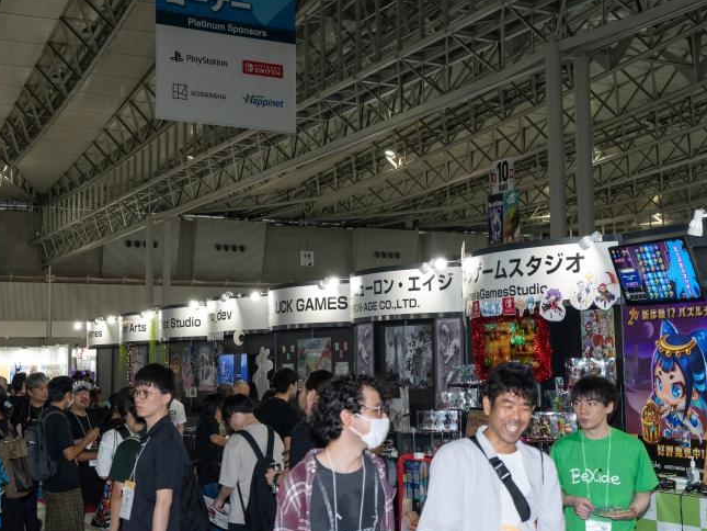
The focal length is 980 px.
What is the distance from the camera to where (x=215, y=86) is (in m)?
7.78

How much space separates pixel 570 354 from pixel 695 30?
5.76 metres

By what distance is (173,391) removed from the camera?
400cm

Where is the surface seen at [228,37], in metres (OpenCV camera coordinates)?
(-1.00, -1.81, 7.79)

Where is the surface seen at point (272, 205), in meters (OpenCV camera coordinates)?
(-2.10, -1.54, 25.29)

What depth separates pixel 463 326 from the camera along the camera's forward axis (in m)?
9.96

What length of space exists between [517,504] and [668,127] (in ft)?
58.5

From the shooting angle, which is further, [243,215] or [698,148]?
[243,215]

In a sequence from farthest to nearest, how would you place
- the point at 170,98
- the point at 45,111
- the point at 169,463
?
the point at 45,111
the point at 170,98
the point at 169,463

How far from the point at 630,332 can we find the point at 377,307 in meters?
3.85

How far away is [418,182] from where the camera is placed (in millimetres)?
23667

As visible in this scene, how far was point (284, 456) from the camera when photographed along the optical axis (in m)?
5.82

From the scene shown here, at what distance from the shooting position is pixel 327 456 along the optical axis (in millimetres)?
2851

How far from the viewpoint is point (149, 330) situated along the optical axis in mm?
18451

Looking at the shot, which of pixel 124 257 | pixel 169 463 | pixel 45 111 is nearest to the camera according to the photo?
pixel 169 463

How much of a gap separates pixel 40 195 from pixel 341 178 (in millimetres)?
8704

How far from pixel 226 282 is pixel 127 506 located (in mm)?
24255

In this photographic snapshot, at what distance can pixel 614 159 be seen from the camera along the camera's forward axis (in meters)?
20.1

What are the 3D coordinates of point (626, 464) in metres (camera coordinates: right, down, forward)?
(1.11, 0.81, 4.01)

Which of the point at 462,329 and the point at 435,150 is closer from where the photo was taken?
the point at 462,329

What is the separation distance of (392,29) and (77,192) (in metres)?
11.9

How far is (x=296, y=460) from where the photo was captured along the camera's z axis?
15.2 feet

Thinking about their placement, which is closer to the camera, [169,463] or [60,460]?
[169,463]
